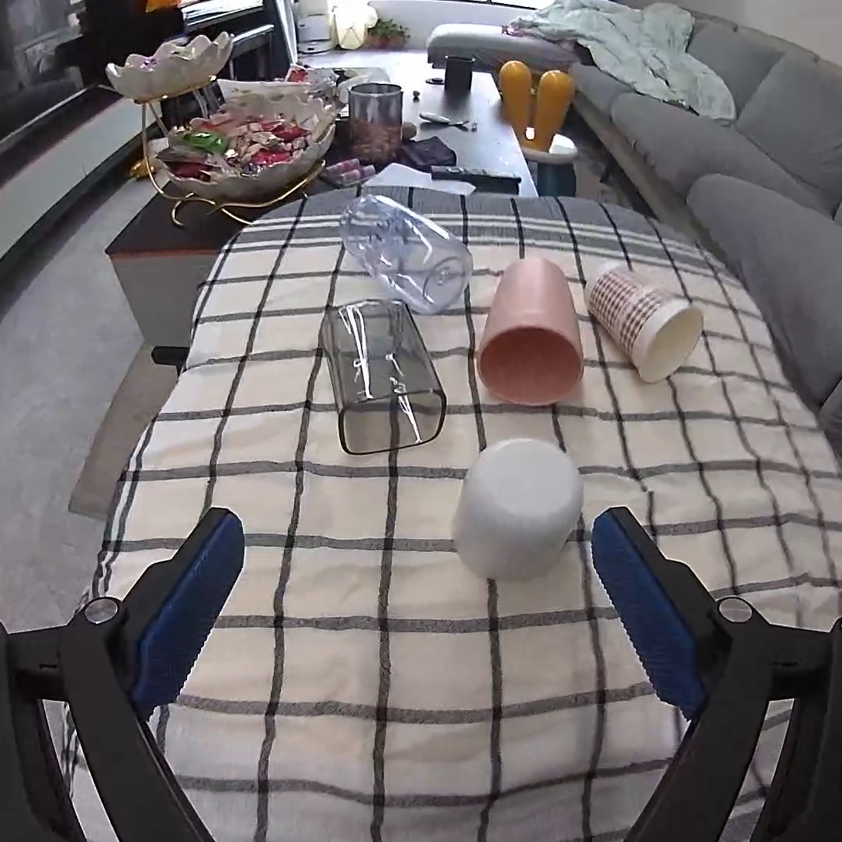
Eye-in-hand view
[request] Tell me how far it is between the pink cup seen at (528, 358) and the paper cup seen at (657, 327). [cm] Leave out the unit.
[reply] 10.2
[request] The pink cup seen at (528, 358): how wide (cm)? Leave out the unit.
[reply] 6.3
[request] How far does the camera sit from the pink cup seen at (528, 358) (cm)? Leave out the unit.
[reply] 32.7
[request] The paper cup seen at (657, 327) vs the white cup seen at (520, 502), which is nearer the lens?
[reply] white cup
